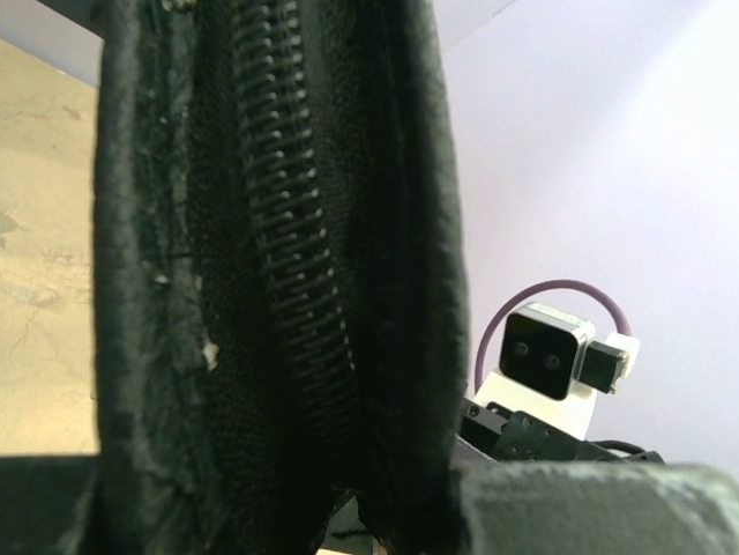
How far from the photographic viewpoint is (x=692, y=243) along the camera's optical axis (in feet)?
2.12

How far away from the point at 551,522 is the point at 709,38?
85.6 centimetres

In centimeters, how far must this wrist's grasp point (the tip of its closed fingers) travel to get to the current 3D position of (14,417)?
38.3

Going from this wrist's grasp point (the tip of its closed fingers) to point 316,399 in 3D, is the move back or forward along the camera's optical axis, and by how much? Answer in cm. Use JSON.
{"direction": "back", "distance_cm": 7.8}

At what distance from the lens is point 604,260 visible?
695mm

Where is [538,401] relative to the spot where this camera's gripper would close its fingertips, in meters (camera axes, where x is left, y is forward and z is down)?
(-0.101, 0.121, 0.042)

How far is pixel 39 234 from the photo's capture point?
0.50 m

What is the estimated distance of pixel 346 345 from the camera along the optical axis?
70 mm

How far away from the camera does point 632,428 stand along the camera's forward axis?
645mm

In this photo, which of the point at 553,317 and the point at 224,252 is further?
the point at 553,317

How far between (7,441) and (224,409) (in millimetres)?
430

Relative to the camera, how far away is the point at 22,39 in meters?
0.59

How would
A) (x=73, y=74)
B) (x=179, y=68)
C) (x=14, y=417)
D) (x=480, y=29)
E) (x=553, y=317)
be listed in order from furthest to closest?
(x=480, y=29) → (x=73, y=74) → (x=14, y=417) → (x=553, y=317) → (x=179, y=68)

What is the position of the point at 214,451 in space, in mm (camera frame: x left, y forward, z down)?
(20, 62, 22)

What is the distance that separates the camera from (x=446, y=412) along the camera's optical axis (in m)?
0.06

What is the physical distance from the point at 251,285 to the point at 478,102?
83.8 centimetres

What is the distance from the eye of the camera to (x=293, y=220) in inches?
2.59

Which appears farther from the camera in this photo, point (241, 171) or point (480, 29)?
point (480, 29)

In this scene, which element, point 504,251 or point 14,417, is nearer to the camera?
point 14,417

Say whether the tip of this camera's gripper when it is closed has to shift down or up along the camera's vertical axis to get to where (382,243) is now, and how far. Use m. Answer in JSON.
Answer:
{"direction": "up", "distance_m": 0.030}

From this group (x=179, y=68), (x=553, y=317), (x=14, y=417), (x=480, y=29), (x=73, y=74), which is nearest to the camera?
(x=179, y=68)

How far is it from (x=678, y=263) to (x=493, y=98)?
37.8 cm

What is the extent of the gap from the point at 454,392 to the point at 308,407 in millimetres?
21

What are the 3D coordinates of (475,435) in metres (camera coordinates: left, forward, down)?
(-0.057, 0.267, 0.085)

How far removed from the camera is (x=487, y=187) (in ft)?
2.61

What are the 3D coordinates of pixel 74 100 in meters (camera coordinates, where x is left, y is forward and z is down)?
(0.381, 0.633, -0.229)
